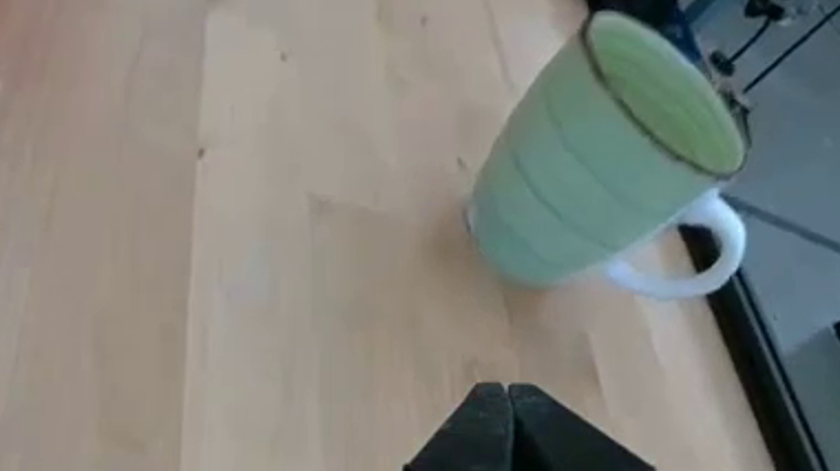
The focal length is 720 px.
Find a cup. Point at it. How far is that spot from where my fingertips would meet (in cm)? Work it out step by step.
Where the fingertips would meet: pixel (503, 412), depth ≈ 10.9 cm
Cup: pixel (617, 149), depth ≈ 26.4 cm
Ahead = object depth − fingertip depth = 26.4 − 10.9 = 15.5 cm
Right of the fingertips ≈ 5.7 cm
Down from the fingertips ≈ -7.0 cm
Straight-line distance = √(ahead² + right² + down²) = √(15.5² + 5.7² + (-7.0)²) = 17.9 cm
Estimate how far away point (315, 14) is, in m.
0.368
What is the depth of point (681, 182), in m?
0.266
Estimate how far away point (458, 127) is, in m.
0.382
